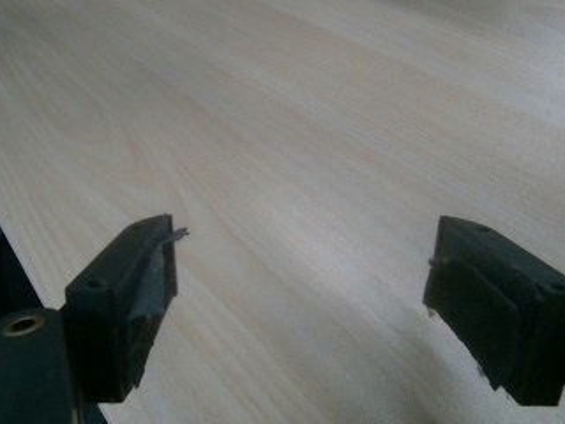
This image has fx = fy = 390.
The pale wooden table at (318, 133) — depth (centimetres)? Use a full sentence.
In this image, the depth of the pale wooden table at (318, 133) is roughly 17.3cm.
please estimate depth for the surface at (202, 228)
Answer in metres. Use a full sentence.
In camera coordinates, the surface at (202, 228) has a depth of 0.156m.
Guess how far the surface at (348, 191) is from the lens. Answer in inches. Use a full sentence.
From the lens, the surface at (348, 191) is about 6.1in away.
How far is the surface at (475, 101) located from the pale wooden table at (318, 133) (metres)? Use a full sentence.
The real-world distance between the surface at (475, 101) and the pale wooden table at (318, 133) is approximately 0.068m.
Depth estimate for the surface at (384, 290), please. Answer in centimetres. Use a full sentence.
Measured from the camera, the surface at (384, 290) is 13.2cm away.
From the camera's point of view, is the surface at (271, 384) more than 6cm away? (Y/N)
Y
